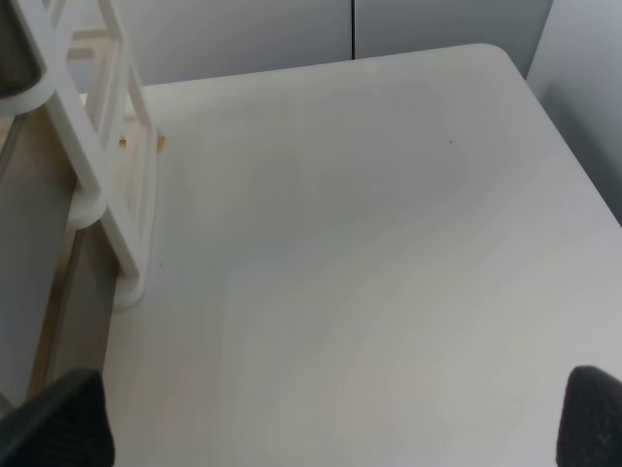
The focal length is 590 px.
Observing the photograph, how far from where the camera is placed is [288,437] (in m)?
0.368

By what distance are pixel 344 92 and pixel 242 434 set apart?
0.357 m

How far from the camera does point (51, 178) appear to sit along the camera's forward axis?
33.5 cm

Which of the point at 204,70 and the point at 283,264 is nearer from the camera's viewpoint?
the point at 283,264

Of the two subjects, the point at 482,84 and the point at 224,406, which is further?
the point at 482,84

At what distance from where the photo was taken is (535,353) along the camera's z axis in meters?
0.395

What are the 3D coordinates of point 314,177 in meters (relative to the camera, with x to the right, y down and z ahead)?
(0.001, -0.050, 0.518)

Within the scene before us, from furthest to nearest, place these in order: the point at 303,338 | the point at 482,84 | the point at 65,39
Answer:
the point at 482,84 > the point at 303,338 > the point at 65,39

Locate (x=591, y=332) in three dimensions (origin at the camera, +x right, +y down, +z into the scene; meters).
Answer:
(0.187, 0.065, 0.402)

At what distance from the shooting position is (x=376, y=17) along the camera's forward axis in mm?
681

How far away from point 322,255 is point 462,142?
180mm

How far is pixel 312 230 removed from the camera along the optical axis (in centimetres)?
48.0

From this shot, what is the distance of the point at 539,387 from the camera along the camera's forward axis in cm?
37.9

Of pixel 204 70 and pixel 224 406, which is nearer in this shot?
pixel 224 406

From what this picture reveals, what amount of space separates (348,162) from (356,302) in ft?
0.490

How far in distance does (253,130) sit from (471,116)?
0.680 ft

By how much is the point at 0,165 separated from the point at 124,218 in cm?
12.7

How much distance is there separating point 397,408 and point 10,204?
25.0cm

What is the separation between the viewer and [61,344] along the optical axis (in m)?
0.342

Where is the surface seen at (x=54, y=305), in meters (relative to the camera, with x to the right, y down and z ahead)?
(-0.152, 0.041, 0.352)

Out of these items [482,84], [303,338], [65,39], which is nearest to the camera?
[65,39]

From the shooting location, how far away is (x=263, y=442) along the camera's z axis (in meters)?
0.367

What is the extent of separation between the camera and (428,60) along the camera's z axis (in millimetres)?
624
